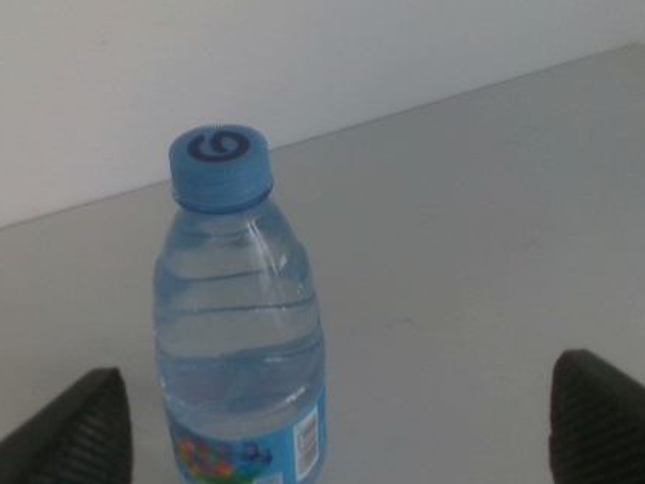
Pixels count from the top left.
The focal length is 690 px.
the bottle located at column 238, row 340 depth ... 22.7 cm
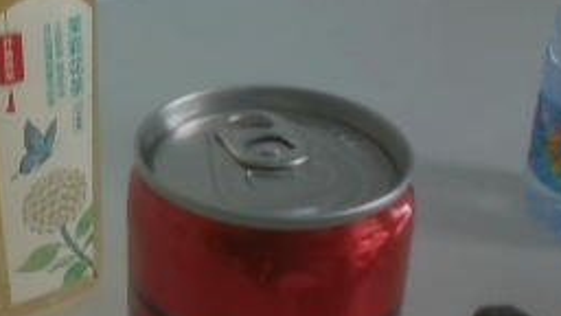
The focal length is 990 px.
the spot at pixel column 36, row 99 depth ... 33.4 cm
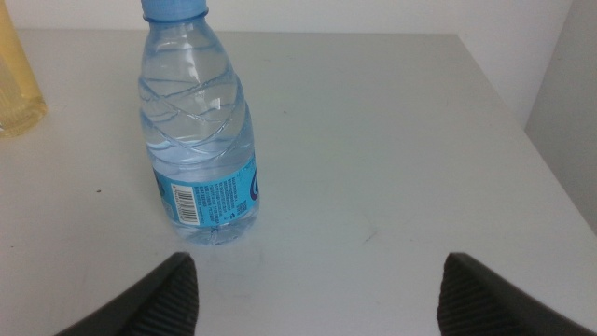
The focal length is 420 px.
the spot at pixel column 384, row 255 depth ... 28.1 cm
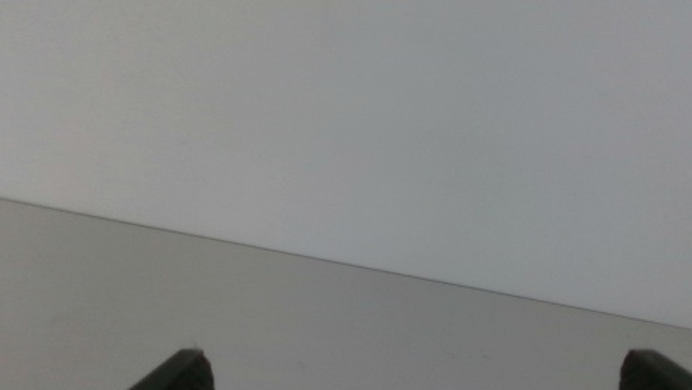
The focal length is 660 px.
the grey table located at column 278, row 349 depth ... 57.5 cm
